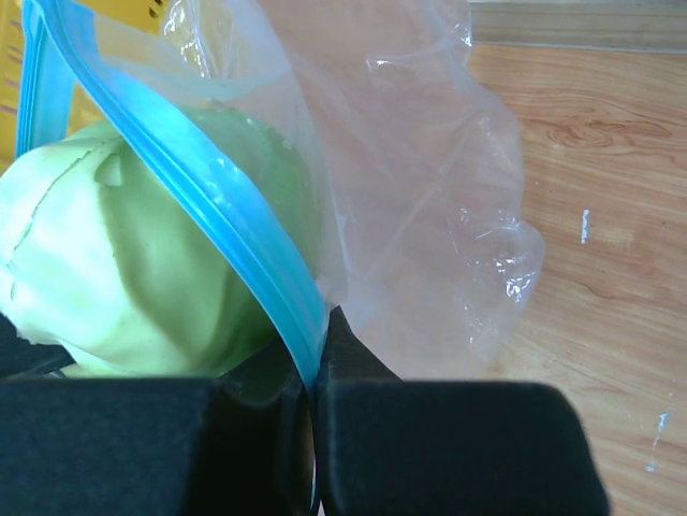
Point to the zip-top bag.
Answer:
(429,183)

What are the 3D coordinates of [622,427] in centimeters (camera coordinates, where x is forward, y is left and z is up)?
(28.7, -19.6, -11.9)

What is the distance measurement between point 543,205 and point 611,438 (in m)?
0.17

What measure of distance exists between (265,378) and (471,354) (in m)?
0.28

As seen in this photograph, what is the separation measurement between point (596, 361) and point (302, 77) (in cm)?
30.3

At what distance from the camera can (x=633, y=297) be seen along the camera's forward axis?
11.62 inches

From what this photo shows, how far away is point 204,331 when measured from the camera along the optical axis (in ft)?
0.31

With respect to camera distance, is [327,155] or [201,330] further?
[327,155]

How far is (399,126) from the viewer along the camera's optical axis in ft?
1.12

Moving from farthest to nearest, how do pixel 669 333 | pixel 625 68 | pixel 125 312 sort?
1. pixel 625 68
2. pixel 669 333
3. pixel 125 312

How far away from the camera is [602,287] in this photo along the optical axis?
0.991ft

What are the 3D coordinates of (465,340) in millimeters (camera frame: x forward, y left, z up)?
(326, -98, -66)

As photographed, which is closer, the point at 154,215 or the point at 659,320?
the point at 154,215

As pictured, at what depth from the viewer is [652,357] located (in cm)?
28.7

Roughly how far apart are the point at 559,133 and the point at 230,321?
32.1 centimetres

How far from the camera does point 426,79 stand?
347 mm

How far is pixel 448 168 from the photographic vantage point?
0.34 meters

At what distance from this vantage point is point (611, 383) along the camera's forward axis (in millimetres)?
292
